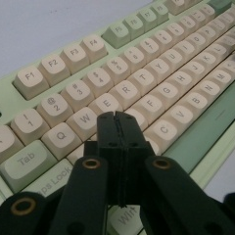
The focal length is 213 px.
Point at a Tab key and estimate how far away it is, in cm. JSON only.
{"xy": [27, 162], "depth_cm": 11.5}
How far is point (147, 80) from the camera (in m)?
0.16
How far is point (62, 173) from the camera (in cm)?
11.4
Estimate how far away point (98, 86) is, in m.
0.15
